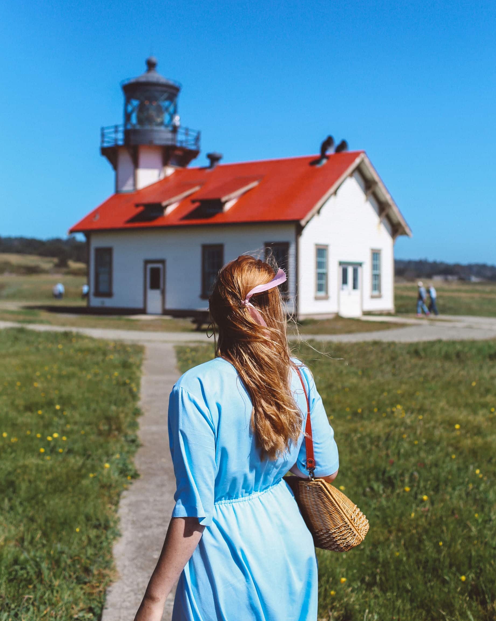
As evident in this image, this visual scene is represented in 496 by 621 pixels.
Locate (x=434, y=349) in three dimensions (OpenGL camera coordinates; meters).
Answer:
(4.26, -0.90, -14.71)

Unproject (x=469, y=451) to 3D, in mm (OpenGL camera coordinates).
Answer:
(2238, -1419, -6492)

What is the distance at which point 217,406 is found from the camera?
200cm

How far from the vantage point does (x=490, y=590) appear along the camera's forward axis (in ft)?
12.5

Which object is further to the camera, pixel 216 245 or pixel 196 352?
pixel 216 245

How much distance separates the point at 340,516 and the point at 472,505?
307cm

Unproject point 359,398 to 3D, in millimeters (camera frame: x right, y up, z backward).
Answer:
(1541, -1219, -8888)

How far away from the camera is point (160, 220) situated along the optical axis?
2845 centimetres

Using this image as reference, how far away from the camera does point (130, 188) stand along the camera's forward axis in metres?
32.7

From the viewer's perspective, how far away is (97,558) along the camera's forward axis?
418 centimetres

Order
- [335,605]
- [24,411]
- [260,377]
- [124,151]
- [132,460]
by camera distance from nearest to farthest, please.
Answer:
[260,377] < [335,605] < [132,460] < [24,411] < [124,151]

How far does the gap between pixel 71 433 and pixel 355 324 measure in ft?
60.2

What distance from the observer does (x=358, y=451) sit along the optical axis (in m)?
6.46

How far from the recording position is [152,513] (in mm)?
5015

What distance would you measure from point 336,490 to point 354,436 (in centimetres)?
469

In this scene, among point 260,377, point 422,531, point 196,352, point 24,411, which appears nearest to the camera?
point 260,377

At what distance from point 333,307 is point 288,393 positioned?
82.1ft

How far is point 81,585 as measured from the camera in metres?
3.89

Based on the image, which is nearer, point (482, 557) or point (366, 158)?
point (482, 557)

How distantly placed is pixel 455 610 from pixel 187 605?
2.21m

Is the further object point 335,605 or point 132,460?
point 132,460

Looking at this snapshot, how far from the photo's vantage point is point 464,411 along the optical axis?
26.7 ft

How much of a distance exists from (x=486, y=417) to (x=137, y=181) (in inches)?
1059
